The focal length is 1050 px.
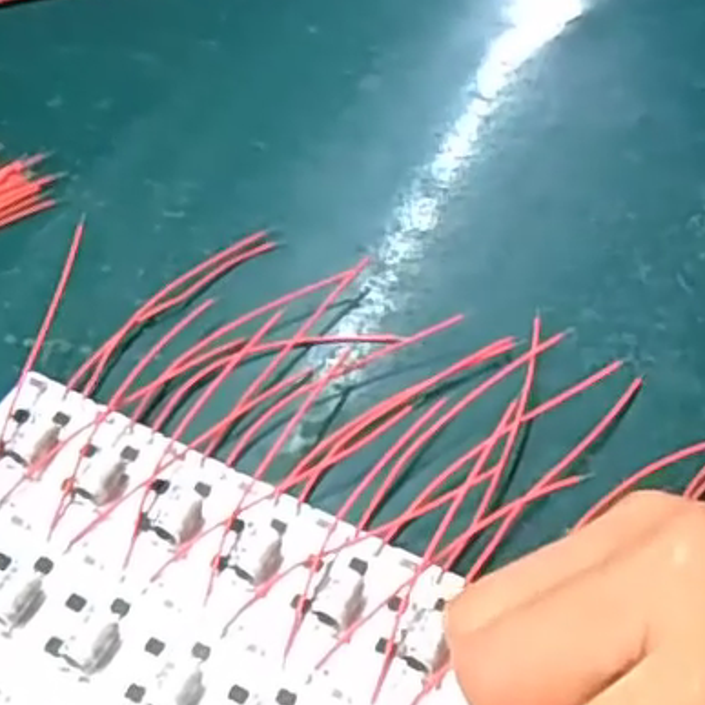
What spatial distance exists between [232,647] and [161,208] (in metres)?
0.171

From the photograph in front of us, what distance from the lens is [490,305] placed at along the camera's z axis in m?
0.350

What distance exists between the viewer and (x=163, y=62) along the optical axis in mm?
441

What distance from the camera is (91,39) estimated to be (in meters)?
0.447

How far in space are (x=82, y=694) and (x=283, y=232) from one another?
0.169 m

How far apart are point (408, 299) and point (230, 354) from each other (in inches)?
2.48

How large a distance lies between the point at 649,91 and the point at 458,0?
99 mm

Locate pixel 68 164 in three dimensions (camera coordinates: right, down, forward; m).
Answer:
(-0.109, -0.072, 0.393)

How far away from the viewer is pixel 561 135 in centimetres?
40.2

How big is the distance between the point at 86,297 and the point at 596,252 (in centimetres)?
17.8

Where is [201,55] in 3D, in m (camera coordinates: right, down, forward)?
(-0.066, -0.130, 0.446)

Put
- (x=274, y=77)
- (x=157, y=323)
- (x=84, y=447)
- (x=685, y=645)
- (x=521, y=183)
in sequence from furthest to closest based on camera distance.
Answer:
1. (x=274, y=77)
2. (x=521, y=183)
3. (x=157, y=323)
4. (x=84, y=447)
5. (x=685, y=645)

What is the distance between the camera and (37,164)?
391 mm

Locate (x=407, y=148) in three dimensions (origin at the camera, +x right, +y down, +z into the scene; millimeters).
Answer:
(21, -79, 398)

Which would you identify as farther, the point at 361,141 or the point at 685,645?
the point at 361,141

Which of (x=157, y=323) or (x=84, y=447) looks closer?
(x=84, y=447)

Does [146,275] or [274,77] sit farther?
[274,77]

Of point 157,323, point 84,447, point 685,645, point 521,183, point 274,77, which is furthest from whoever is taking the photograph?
point 274,77

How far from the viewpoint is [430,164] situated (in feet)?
1.285

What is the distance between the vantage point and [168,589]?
0.290m

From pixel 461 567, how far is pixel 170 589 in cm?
8.0

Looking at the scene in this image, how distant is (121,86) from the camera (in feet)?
1.405

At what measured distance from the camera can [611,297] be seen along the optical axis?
356 millimetres
